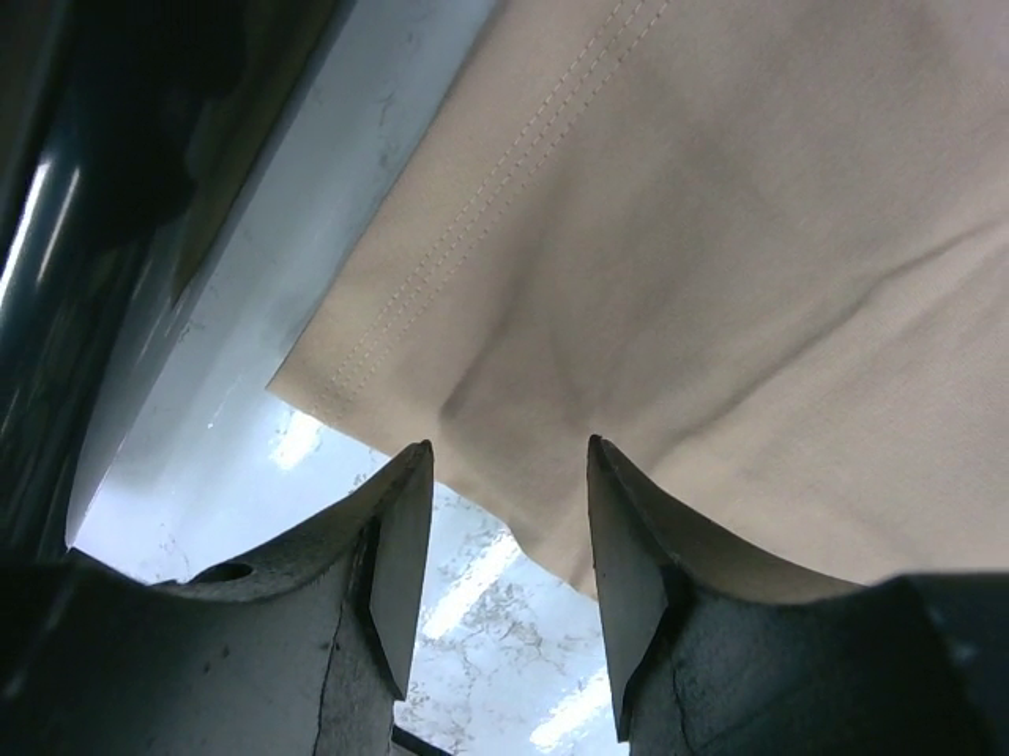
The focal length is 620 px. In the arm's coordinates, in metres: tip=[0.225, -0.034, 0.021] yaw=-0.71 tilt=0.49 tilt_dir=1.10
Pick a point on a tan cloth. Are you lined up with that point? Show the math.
Tan cloth: at (699, 232)
Where the gripper would land: (514, 430)
Error right in the image ≈ 0.041 m
Error up in the image ≈ 0.051 m
Image right, in the arm's axes = (cos(yaw), sin(yaw)) = (cos(-0.71), sin(-0.71)) = (0.758, -0.652)
Image up, in the arm's axes = (-sin(yaw), cos(yaw)) = (0.652, 0.758)
Move = error right × image right + error up × image up = 0.041 × (0.758, -0.652) + 0.051 × (0.652, 0.758) = (0.064, 0.012) m
New position = tip + move = (0.225, -0.034) + (0.064, 0.012) = (0.289, -0.022) m
Length of the move = √(0.064² + 0.012²) = 0.065 m
Lined up (within 0.02 m)? 0.065 ≥ 0.02, so no
